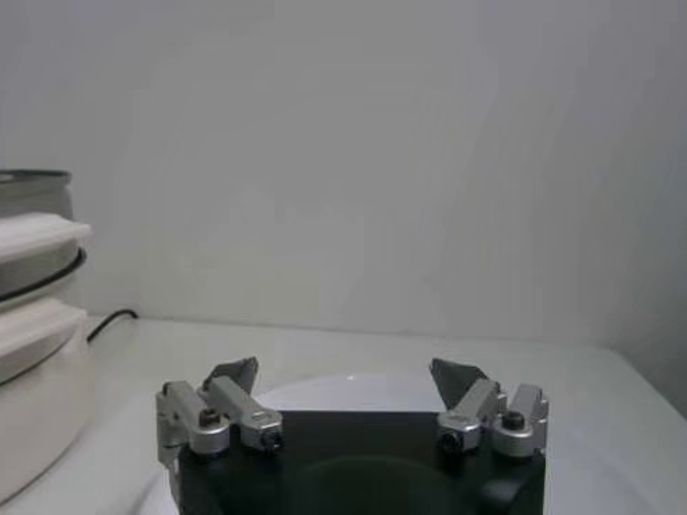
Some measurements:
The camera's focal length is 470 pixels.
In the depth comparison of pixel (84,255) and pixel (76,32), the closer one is pixel (84,255).
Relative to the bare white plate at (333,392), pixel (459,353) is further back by 0.125 m.
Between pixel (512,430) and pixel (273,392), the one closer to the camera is pixel (512,430).
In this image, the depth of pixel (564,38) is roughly 0.480 m.
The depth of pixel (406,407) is 0.414 m.
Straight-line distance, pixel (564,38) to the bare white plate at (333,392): 0.420 m.
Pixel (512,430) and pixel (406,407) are 0.278 m apart.
